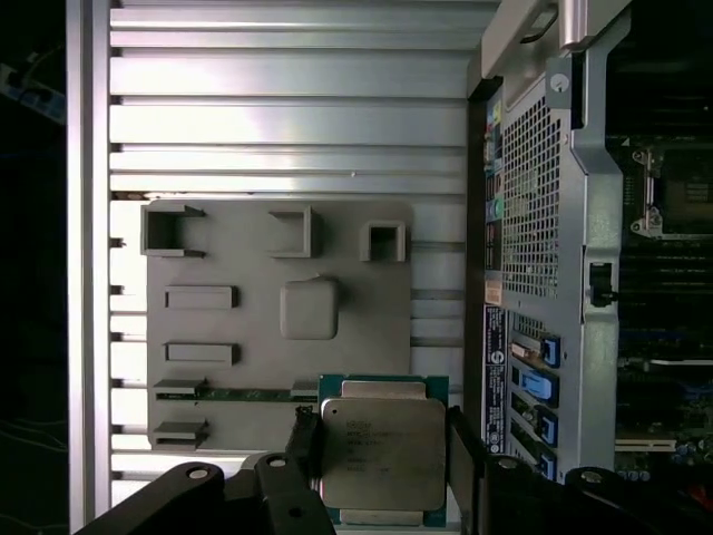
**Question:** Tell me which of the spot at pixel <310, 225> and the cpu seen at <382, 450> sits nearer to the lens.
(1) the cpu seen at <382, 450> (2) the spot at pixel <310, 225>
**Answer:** 1

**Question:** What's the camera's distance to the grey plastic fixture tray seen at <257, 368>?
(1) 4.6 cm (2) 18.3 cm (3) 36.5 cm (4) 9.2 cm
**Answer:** 3

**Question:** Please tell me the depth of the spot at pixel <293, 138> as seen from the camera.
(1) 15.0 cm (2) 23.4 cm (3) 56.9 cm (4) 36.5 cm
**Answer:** 4

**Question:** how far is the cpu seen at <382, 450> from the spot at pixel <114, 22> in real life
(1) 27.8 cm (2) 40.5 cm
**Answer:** 2

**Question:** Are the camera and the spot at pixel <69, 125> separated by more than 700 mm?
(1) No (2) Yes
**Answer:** 1

